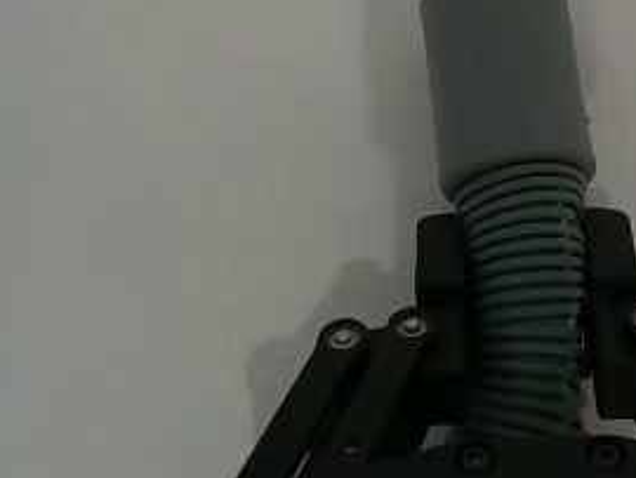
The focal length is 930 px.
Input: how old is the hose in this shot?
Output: can't tell from a photo
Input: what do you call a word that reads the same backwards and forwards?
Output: a palindrome
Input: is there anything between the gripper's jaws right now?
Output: yes, the ribbed part of a hose is between them.
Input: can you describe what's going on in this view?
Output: a black gripper comes in from the bottom, with its jaws on either side of a ribbed grey-green section that leads up into a smooth grey sleeve. behind it is a plain pale surface with some soft shadows, and the lighting is fairly dim.
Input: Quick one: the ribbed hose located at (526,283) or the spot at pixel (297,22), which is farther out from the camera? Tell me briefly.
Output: The spot at pixel (297,22), by depth.
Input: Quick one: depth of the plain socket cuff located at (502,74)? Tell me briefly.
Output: The camera is 169 mm from the plain socket cuff located at (502,74).
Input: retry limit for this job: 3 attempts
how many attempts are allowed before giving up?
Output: 3 attempts
